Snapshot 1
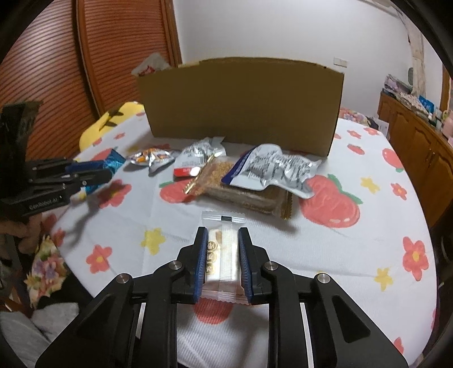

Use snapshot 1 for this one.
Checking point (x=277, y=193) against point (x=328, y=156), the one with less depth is point (x=277, y=193).
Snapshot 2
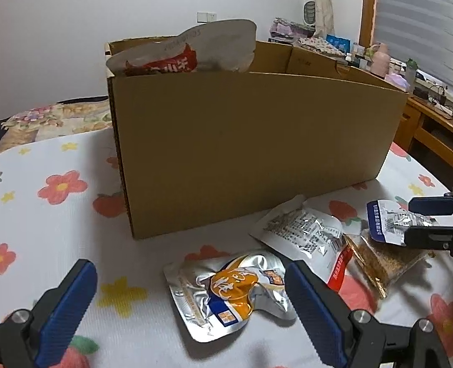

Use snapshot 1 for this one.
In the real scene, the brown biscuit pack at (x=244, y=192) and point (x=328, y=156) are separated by 0.159 metres, point to point.
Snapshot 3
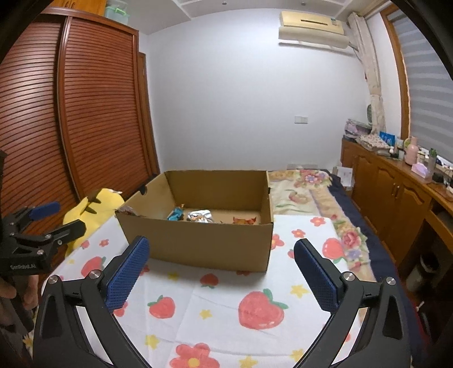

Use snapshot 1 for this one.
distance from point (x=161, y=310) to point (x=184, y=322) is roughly 0.070 metres
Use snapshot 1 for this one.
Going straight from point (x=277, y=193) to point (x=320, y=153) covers 0.124 metres.
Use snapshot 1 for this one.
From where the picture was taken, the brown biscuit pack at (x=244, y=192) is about 0.153 metres away.
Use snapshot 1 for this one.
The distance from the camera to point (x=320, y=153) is 0.214 metres.
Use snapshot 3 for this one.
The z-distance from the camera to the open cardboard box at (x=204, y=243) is 0.285 metres.
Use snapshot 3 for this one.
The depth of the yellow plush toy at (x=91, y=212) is 0.655 metres.
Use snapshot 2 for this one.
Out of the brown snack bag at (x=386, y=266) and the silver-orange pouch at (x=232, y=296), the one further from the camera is the brown snack bag.
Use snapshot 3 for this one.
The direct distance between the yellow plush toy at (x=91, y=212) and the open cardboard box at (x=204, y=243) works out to 0.703 metres.
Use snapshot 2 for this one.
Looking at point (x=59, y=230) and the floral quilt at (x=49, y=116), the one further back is the floral quilt at (x=49, y=116).
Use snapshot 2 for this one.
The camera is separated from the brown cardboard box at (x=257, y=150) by 0.175 metres.
